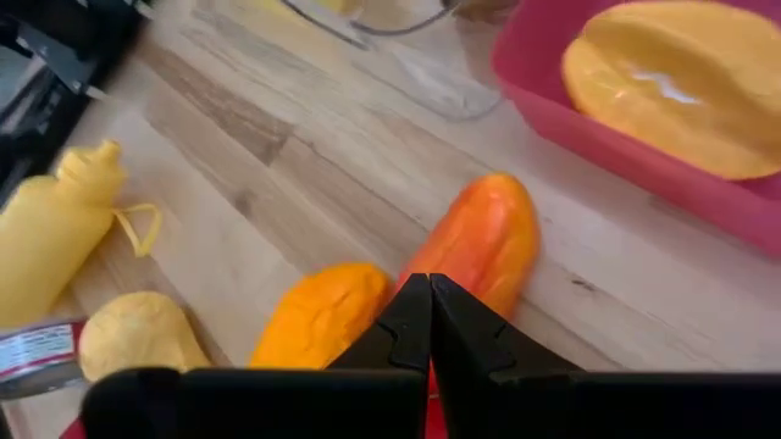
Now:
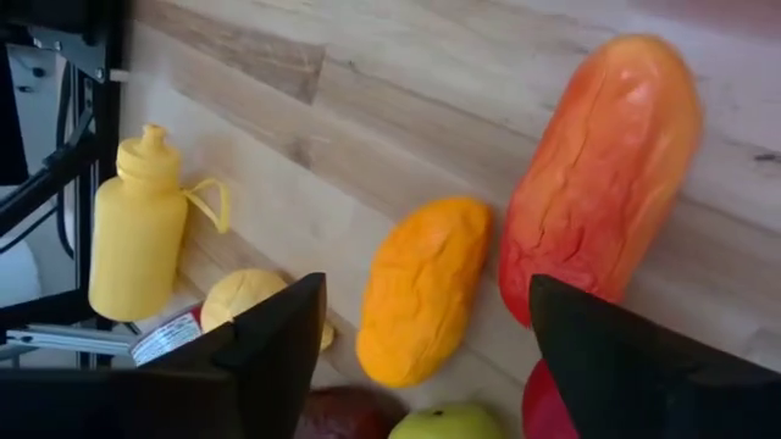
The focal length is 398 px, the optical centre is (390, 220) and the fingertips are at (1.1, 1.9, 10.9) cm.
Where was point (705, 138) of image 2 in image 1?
[543, 260]
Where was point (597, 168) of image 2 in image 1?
[464, 253]
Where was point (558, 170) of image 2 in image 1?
[439, 251]
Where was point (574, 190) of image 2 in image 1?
[447, 266]
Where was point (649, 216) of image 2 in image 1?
[494, 295]
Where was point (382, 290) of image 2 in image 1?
[283, 325]
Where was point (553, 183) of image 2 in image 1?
[434, 259]
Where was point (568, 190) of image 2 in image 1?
[443, 265]
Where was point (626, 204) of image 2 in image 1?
[480, 281]
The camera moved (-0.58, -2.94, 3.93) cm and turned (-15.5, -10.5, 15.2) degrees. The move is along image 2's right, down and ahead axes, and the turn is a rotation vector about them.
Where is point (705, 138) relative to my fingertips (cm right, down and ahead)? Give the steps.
In image 1: (543, 260)
Lens distortion: small
With the camera's turn undone = (543, 260) rotated by (15.5, 10.5, -15.2) degrees = (630, 93)
Shift in x = 630 - 705 = -75 px
Pixels from centre = 630 - 390 = 240 px
Depth = (focal length * move right - pixels from centre * move ahead) / shift = (398 * (-0.58) - 240 * 3.93) / (-75) = (-230.84 - 943.2) / (-75) = -1174.04 / (-75) = 15.7 cm
Right of the camera ≈ 12.6 cm
Down from the camera ≈ -3.3 cm
From the fingertips = (right, down, depth) - fingertips = (12.6, -3.3, 15.7) - (1.1, 1.9, 10.9) = (11.5, -5.2, 4.8) cm
Between the fingers? no
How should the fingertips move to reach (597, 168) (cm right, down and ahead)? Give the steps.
In image 1: (464, 253)
Lens distortion: small
With the camera's turn undone = (464, 253) rotated by (15.5, 10.5, -15.2) degrees = (537, 112)
Shift in x = 537 - 597 = -60 px
Pixels from centre = 537 - 390 = 147 px
Depth = (focal length * move right - pixels from centre * move ahead) / shift = (398 * (-0.58) - 147 * 3.93) / (-60) = (-230.84 - 577.71) / (-60) = -808.55 / (-60) = 13.5 cm
Right of the camera = (x - centre x) * depth / focal length = (597 - 390) * 13.5 / 398 = 7.0 cm
Down from the camera = (y - centre y) * depth / focal length = (168 - 220) * 13.5 / 398 = -1.8 cm
From the fingertips = (right, down, depth) - fingertips = (7.0, -1.8, 13.5) - (1.1, 1.9, 10.9) = (5.9, -3.7, 2.6) cm
Between the fingers? no
